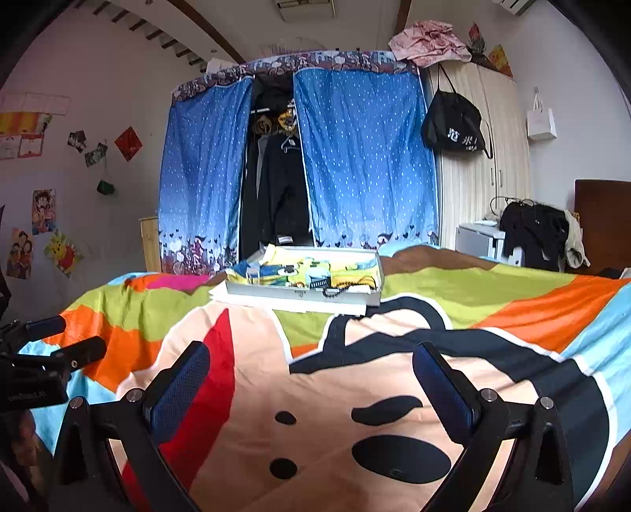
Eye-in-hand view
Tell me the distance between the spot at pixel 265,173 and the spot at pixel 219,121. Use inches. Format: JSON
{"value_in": 17.7}
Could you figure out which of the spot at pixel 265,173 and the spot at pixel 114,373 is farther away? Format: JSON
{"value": "spot at pixel 265,173"}
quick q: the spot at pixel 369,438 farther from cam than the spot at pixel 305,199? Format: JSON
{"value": false}
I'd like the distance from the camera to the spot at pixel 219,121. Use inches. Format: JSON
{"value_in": 43.8}
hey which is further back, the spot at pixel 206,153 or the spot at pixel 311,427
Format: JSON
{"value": "spot at pixel 206,153"}
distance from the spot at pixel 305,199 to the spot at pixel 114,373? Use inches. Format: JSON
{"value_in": 46.8}
